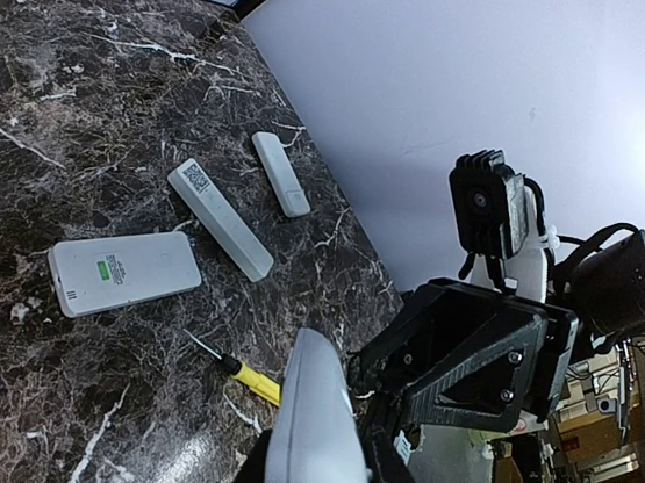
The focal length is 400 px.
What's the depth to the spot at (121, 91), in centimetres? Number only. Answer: 37.2
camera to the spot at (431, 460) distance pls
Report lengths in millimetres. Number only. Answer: 608
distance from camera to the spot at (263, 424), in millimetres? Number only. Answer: 358
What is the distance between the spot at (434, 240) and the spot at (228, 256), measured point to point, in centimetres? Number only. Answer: 49.4
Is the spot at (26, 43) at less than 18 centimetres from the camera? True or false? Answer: False.
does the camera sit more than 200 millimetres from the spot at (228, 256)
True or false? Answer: True.
